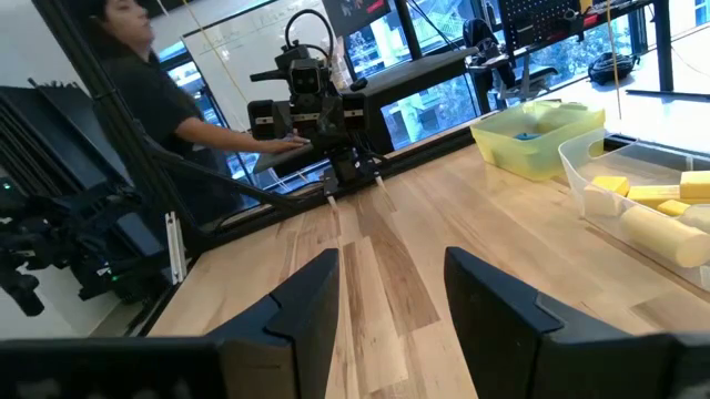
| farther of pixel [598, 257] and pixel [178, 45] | pixel [178, 45] |
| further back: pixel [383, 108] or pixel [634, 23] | pixel [634, 23] |
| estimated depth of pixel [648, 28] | 336.5 centimetres |
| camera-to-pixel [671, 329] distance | 25.1 centimetres |
